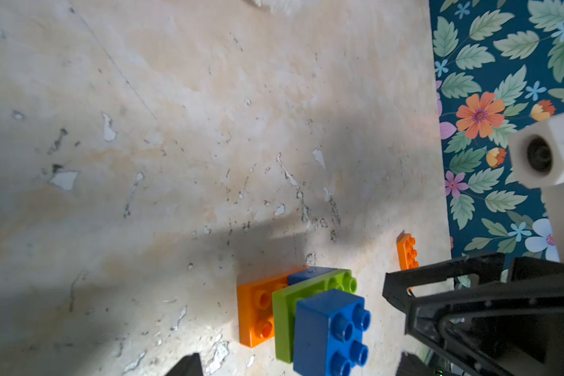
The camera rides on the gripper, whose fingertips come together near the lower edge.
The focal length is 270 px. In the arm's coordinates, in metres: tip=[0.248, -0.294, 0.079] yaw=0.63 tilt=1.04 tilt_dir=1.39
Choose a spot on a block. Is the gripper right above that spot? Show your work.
Block: pixel (331, 315)
Where the gripper would land: (205, 337)
Gap right in the picture ~ 0.023 m
Gap up in the picture ~ 0.014 m
Picture right, in the arm's axes = (cos(yaw), sin(yaw)) = (cos(0.63), sin(0.63)) = (0.808, 0.589)
Picture up, in the arm's axes = (-sin(yaw), cos(yaw)) = (-0.589, 0.808)
Move = gap right * picture right + gap up * picture up = 0.023 * (0.808, 0.589) + 0.014 * (-0.589, 0.808) = (0.010, 0.025) m
New position = tip + move = (0.248, -0.294) + (0.010, 0.025) = (0.258, -0.269) m
Length of the move = sqrt(0.010**2 + 0.025**2) = 0.027 m
Lined up (within 0.02 m)? 0.027 >= 0.02, so no
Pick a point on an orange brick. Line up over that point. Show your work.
Orange brick: pixel (255, 293)
Where the gripper would land: (205, 337)
Gap right in the picture ~ 0.023 m
Gap up in the picture ~ 0.019 m
Picture right, in the arm's axes = (cos(yaw), sin(yaw)) = (cos(0.63), sin(0.63)) = (0.808, 0.589)
Picture up, in the arm's axes = (-sin(yaw), cos(yaw)) = (-0.589, 0.808)
Move = gap right * picture right + gap up * picture up = 0.023 * (0.808, 0.589) + 0.019 * (-0.589, 0.808) = (0.007, 0.029) m
New position = tip + move = (0.248, -0.294) + (0.007, 0.029) = (0.255, -0.265) m
Length of the move = sqrt(0.007**2 + 0.029**2) = 0.030 m
Lined up already (within 0.02 m)? 0.030 >= 0.02, so no
